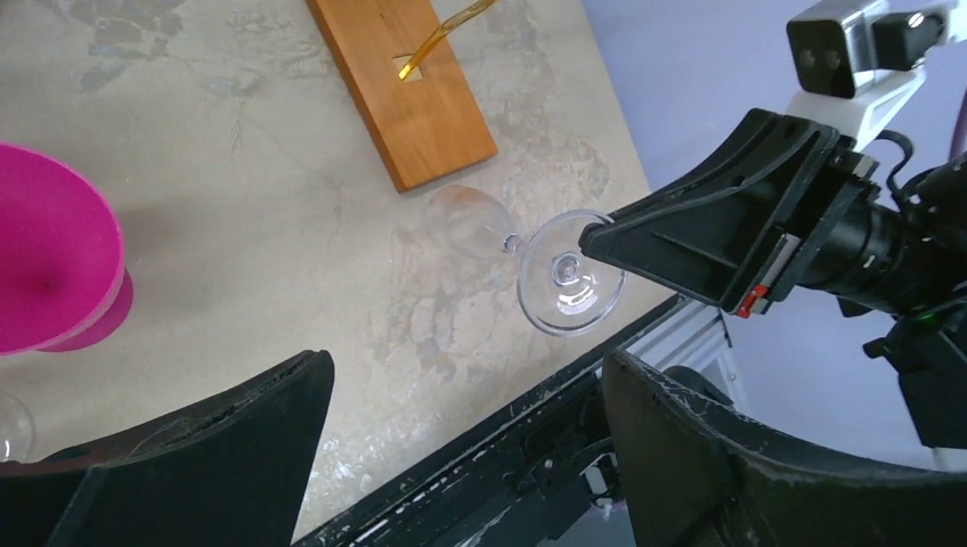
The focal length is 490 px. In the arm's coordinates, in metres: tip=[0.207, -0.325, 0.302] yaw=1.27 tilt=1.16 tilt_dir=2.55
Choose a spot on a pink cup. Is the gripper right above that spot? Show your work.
Pink cup: pixel (65, 279)
Going straight down, the gripper lands at: (277, 383)
Gap right in the picture ≈ -0.130 m
Gap up in the picture ≈ 0.053 m
Picture right, in the arm's axes = (cos(yaw), sin(yaw)) = (cos(1.27), sin(1.27)) = (0.296, 0.955)
Picture up, in the arm's axes = (-sin(yaw), cos(yaw)) = (-0.955, 0.296)
Move = gap right · picture right + gap up · picture up = -0.130 · (0.296, 0.955) + 0.053 · (-0.955, 0.296) = (-0.089, -0.108) m
New position = tip + move = (0.207, -0.325) + (-0.089, -0.108) = (0.118, -0.433) m
Distance to move = √((-0.089)² + (-0.108)²) = 0.140 m
Lined up (within 0.02 m)? 0.140 ≥ 0.02, so no
